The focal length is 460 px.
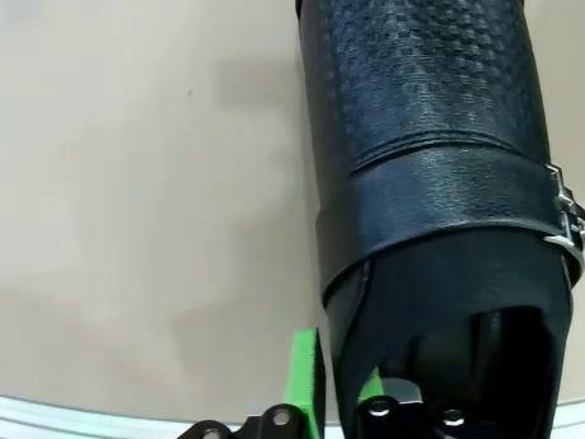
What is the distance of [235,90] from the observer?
0.175 metres

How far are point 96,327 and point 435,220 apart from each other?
0.547 ft

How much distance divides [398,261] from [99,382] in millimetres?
175

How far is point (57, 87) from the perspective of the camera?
17.2 cm

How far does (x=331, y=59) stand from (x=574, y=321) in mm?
185

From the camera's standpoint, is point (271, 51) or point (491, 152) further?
point (271, 51)

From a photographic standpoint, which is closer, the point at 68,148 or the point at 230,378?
the point at 68,148

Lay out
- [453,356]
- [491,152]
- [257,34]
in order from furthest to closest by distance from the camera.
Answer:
[257,34] > [453,356] > [491,152]

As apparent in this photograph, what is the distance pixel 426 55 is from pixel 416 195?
0.039 m

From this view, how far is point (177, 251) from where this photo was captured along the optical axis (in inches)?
7.48

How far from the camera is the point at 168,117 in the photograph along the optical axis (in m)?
0.177

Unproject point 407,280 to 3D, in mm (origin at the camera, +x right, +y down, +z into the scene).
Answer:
(25, 13, 96)

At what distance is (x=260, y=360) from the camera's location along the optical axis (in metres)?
0.203

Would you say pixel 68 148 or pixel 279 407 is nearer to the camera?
pixel 279 407

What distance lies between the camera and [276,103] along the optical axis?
176 mm

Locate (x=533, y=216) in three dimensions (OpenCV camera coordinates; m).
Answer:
(0.055, -0.001, 0.096)

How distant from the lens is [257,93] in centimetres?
17.5

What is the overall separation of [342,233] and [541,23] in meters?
0.144

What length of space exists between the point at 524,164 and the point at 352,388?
6.8 centimetres

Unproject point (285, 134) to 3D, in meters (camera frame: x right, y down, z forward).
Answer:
(-0.003, -0.033, 0.179)

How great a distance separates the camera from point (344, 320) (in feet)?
0.345

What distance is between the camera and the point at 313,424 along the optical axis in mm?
104

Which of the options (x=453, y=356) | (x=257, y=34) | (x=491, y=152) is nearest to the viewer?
(x=491, y=152)
